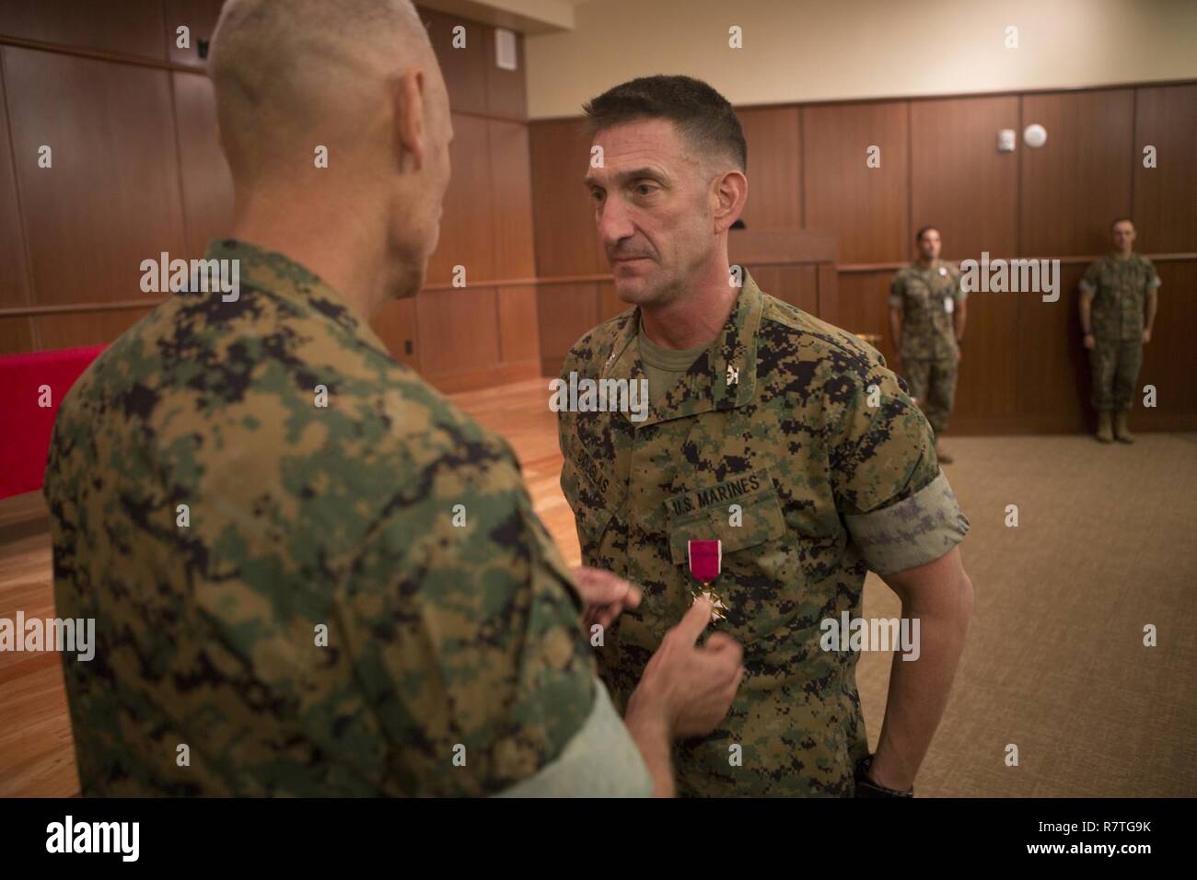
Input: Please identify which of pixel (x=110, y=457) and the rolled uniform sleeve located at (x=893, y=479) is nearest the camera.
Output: Pixel (x=110, y=457).
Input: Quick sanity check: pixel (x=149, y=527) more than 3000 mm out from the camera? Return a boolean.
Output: False
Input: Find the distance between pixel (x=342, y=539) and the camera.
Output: About 1008 mm.
